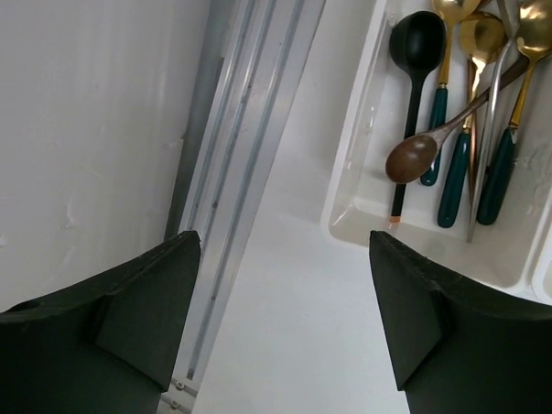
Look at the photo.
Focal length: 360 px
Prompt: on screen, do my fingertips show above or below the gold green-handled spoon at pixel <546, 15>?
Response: The fingertips appear below the gold green-handled spoon at pixel <546, 15> in the photo.

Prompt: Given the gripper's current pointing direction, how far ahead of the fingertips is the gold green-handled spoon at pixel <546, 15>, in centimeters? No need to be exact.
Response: The gold green-handled spoon at pixel <546, 15> is 18 cm ahead.

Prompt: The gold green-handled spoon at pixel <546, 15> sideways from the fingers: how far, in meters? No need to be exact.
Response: Looks like 0.19 m to the right.

